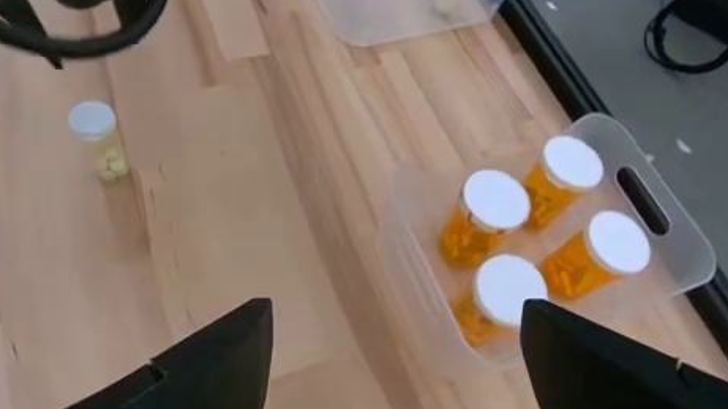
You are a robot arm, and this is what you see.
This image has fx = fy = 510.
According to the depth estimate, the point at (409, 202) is 41.1 centimeters from the camera.
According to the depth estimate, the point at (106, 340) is 31.2 centimeters from the camera.
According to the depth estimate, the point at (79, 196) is 35.6 centimeters from the camera.
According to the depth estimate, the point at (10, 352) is 29.7 centimeters from the camera.
